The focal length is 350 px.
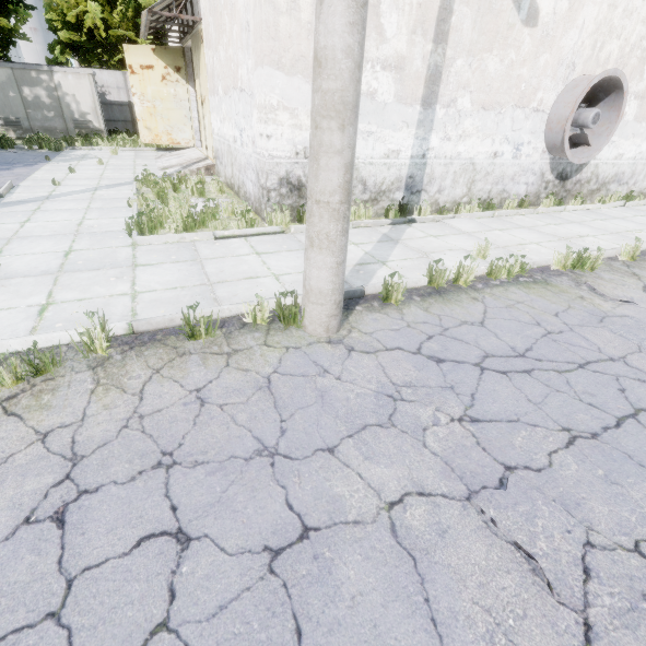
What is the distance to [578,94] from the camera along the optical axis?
900 cm

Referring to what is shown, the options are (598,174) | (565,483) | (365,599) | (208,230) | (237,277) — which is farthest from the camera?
(598,174)

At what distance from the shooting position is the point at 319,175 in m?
3.25

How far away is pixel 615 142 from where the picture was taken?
11297 millimetres

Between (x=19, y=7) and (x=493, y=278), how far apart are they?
33.0 meters

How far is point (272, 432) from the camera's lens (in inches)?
113

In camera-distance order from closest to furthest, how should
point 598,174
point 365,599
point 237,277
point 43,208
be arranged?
point 365,599 → point 237,277 → point 43,208 → point 598,174

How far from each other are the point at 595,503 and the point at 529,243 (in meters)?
6.64

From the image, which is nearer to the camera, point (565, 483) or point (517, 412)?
point (565, 483)

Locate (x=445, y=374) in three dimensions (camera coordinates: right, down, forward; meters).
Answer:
(1.27, 0.53, 3.66)

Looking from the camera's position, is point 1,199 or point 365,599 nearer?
point 365,599

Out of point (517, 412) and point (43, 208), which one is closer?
point (517, 412)

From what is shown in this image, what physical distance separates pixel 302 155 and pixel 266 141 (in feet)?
2.71

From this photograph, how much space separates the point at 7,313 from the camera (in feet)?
13.6

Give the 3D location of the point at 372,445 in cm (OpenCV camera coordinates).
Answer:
(39, 98, 282)

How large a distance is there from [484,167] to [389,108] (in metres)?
3.55

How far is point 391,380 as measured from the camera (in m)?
3.51

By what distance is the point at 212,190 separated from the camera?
1042 centimetres

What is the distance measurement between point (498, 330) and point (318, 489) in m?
3.22

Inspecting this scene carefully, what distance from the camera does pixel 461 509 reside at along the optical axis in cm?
241

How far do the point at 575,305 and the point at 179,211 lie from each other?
748 cm

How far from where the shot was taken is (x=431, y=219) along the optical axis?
8.83 metres

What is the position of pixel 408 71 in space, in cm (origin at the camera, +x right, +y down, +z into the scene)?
(182, -538, 747)
